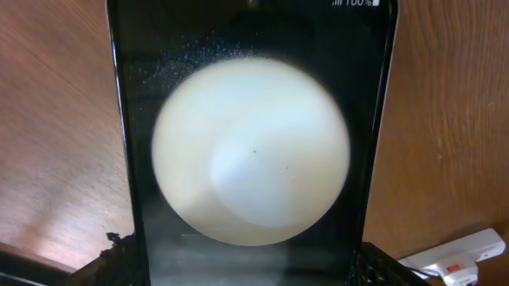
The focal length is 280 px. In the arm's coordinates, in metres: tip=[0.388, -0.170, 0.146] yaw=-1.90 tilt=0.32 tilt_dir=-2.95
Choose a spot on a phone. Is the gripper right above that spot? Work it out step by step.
Phone: at (327, 37)
Spot straight below the gripper: (251, 256)
Offset right in the image ≈ 0.023 m
Offset up in the image ≈ 0.064 m
Image right, in the arm's axes = (cos(yaw), sin(yaw)) = (cos(-1.90), sin(-1.90)) = (-0.323, -0.946)
Image up, in the arm's axes = (-sin(yaw), cos(yaw)) = (0.946, -0.323)
Move = offset right × image right + offset up × image up = 0.023 × (-0.323, -0.946) + 0.064 × (0.946, -0.323) = (0.053, -0.042) m
New position = tip + move = (0.388, -0.170) + (0.053, -0.042) = (0.441, -0.212) m
Length of the move = √(0.053² + (-0.042)²) = 0.068 m
Lined up (within 0.02 m)? 0.068 ≥ 0.02, so no
